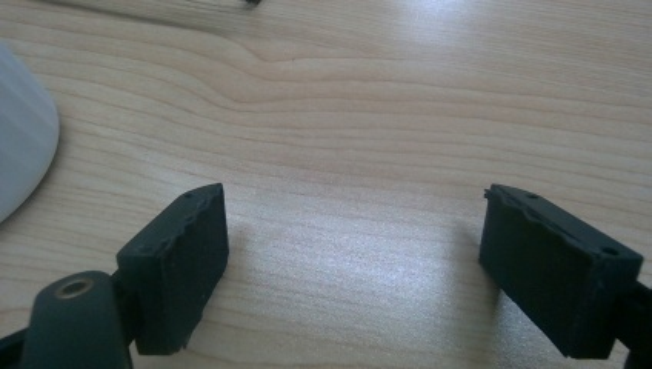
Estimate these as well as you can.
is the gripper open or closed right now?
it's open
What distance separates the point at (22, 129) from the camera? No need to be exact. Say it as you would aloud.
one hundred five millimetres
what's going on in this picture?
a close-up of a light wood-grain surface with two dark gripper fingers at the bottom and part of a pale, rounded object at the left edge.
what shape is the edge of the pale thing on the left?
rounded, curved
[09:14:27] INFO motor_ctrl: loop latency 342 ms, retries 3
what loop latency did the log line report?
the loop latency was 342 ms.
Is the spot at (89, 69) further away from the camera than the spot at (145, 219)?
yes
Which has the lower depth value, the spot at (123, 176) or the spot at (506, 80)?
the spot at (123, 176)
